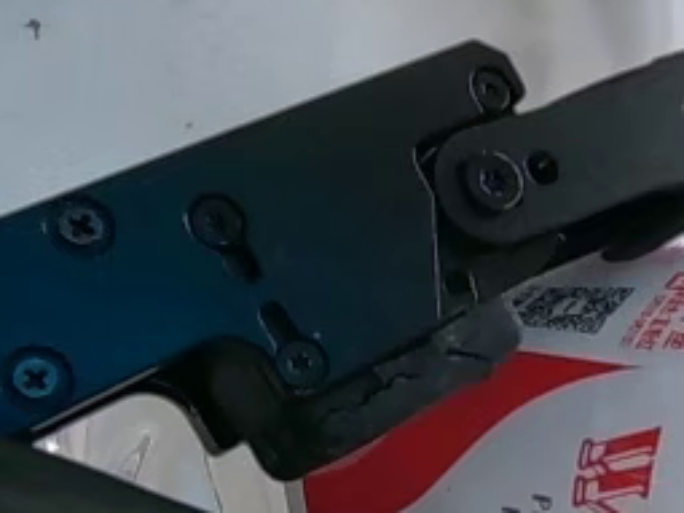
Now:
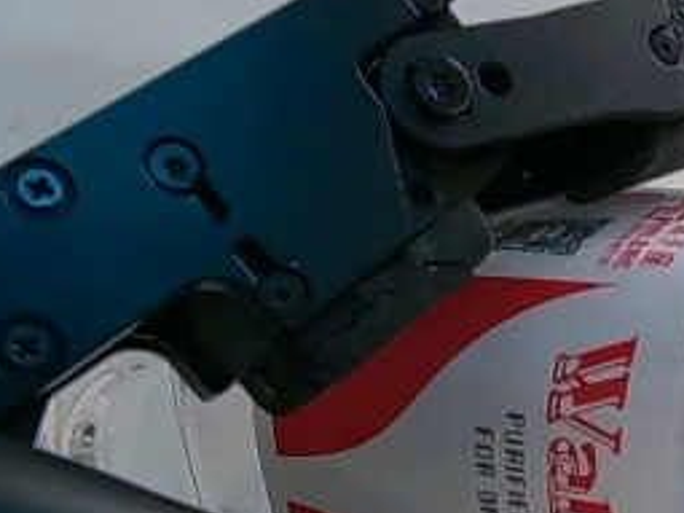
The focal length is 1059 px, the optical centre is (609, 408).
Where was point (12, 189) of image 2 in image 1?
on the gripper
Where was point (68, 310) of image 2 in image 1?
on the gripper
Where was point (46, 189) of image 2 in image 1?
on the gripper
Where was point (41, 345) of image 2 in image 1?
on the gripper
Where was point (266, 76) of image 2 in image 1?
moved
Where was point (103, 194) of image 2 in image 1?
on the gripper
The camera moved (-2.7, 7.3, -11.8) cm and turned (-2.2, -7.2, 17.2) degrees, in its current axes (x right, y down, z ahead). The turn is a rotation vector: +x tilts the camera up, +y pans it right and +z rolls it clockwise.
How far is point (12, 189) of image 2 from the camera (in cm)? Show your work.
Same point in image 1: it moves with the camera, so can't triangulate
Estimated depth ≈ 7.0 cm
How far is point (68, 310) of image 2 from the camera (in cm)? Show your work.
Same point in image 1: it moves with the camera, so can't triangulate
Estimated depth ≈ 7.2 cm
